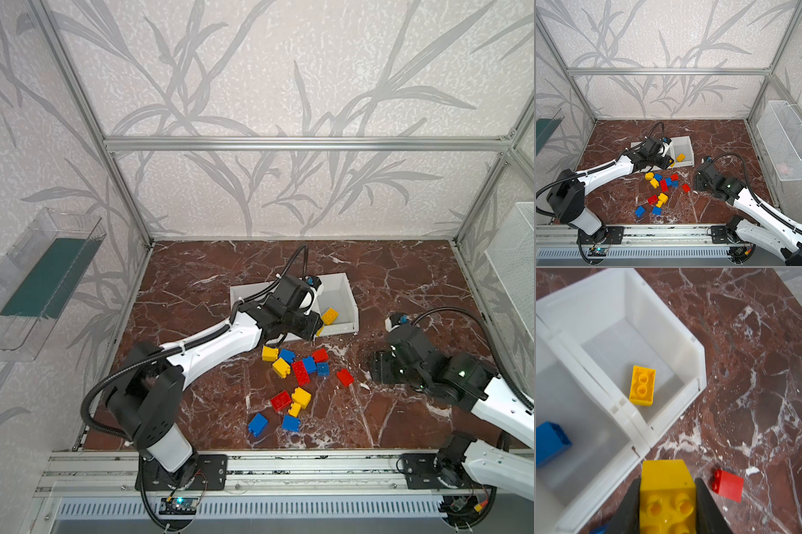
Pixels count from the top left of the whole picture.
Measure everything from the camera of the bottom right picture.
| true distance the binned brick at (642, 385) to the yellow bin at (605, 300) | 11.3 centimeters. |
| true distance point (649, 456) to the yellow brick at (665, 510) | 14.1 centimeters. |
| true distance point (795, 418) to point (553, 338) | 41.0 centimeters. |
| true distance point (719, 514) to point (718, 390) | 22.8 centimeters. |
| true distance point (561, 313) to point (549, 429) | 11.8 centimeters. |
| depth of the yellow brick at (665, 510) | 8.2 centimeters. |
